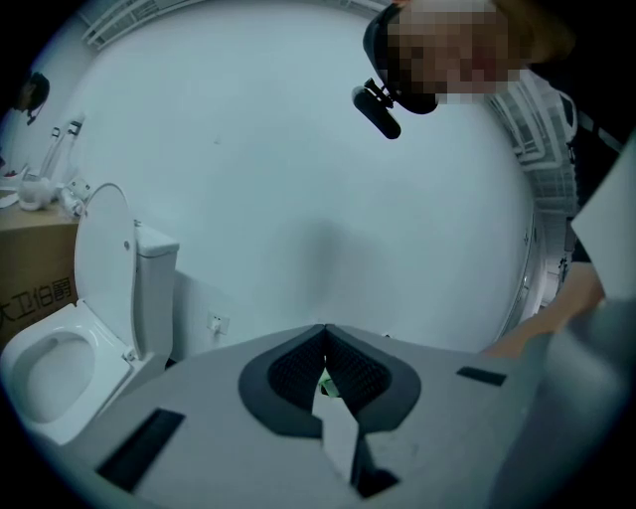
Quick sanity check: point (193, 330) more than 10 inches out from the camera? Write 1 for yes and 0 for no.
1
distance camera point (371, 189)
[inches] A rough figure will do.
Its depth is about 19 inches.
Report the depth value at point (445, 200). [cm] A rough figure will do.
It's roughly 55 centimeters from the lens.
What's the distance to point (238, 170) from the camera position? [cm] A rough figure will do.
I'd say 41 centimeters.
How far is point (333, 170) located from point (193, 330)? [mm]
Somewhere around 804 millimeters.
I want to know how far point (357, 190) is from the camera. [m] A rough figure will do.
I'd say 0.48 meters.
